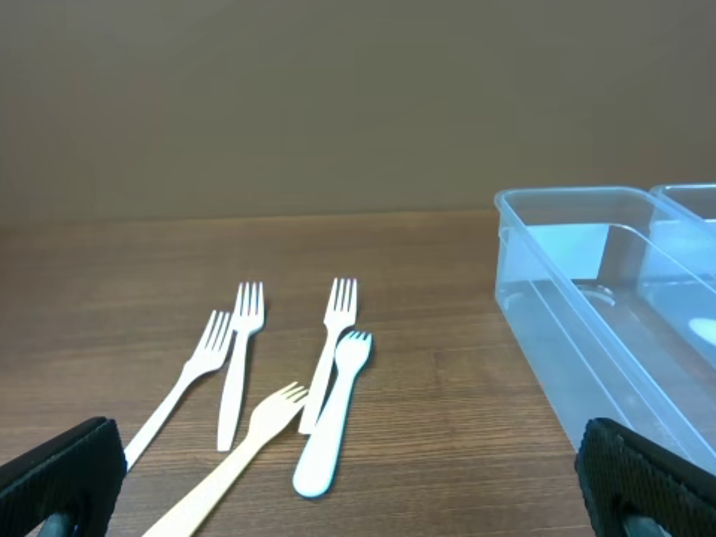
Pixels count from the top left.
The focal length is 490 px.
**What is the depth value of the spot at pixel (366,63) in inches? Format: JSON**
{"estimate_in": 21}

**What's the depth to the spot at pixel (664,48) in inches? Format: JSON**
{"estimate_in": 21}

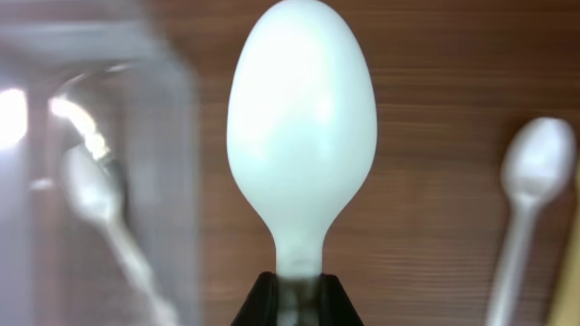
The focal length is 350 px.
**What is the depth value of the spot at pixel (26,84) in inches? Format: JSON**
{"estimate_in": 11}

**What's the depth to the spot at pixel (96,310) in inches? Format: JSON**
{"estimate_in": 11}

